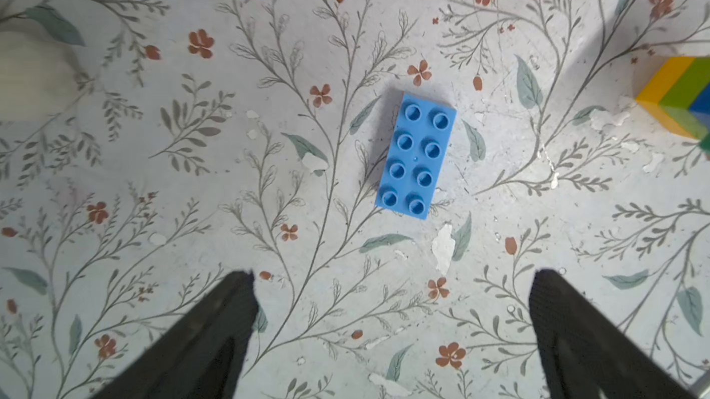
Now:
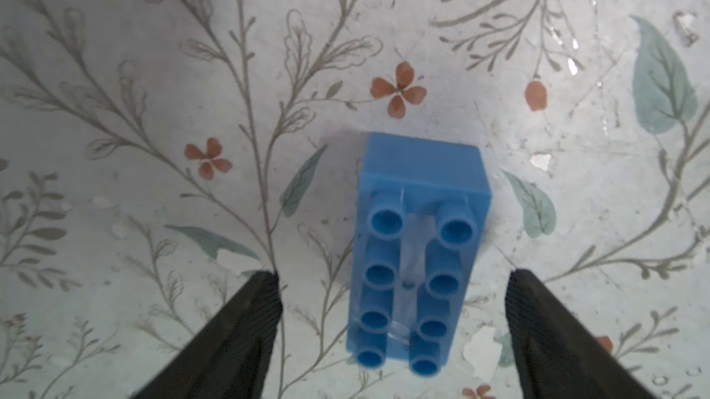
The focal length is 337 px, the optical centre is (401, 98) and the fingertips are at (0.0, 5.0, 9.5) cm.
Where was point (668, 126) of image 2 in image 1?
[532, 105]
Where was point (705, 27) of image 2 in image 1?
[541, 63]
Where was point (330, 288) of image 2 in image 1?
[363, 186]
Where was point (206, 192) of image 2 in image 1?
[312, 114]
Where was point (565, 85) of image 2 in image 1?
[489, 80]
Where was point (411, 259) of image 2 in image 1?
[415, 154]
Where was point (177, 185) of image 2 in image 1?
[298, 108]
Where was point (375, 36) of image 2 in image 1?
[413, 47]
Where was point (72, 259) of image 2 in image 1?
[214, 151]
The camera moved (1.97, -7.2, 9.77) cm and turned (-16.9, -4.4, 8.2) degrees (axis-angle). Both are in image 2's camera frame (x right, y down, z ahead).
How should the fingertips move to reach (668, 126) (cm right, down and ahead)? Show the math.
In image 1: (532, 105)
Lens distortion: small
Corrected for the turn = (532, 105) rotated by (16.9, 4.4, -8.2) degrees = (562, -21)
Shift in y = -21 - 126 = -147 px
Pixels from centre = -21 - 98 = -119 px
Depth = (focal length * move down - pixels from centre * move ahead) / shift = (337 * (-7.2) - (-119) * 9.77) / (-147) = (-2426.4 - (-1162.63)) / (-147) = -1263.77 / (-147) = 8.6 cm
Right of the camera = (x - centre x) * depth / focal length = (668 - 401) * 8.6 / 337 = 6.8 cm
Down from the camera = (y - centre y) * depth / focal length = (126 - 98) * 8.6 / 337 = 0.7 cm
From the fingertips = (right, down, depth) - fingertips = (6.8, 0.7, 8.6) - (0.0, 5.0, 9.5) = (6.8, -4.3, -0.9) cm
Between the fingers? no
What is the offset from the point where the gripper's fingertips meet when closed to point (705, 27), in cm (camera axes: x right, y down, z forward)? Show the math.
In image 1: (541, 63)
Lens distortion: small
Corrected for the turn = (541, 63) rotated by (16.9, 4.4, -8.2) degrees = (572, -72)
Shift in x = 572 - 705 = -133 px
Pixels from centre = 572 - 401 = 171 px
Depth = (focal length * move right - pixels from centre * move ahead) / shift = (337 * 1.97 - 171 * 9.77) / (-133) = (663.89 - 1670.67) / (-133) = -1006.78 / (-133) = 7.6 cm
Right of the camera = (x - centre x) * depth / focal length = (705 - 401) * 7.6 / 337 = 6.9 cm
Down from the camera = (y - centre y) * depth / focal length = (27 - 98) * 7.6 / 337 = -1.6 cm
From the fingertips = (right, down, depth) - fingertips = (6.9, -1.6, 7.6) - (0.0, 5.0, 9.5) = (6.9, -6.6, -1.9) cm
Between the fingers? no
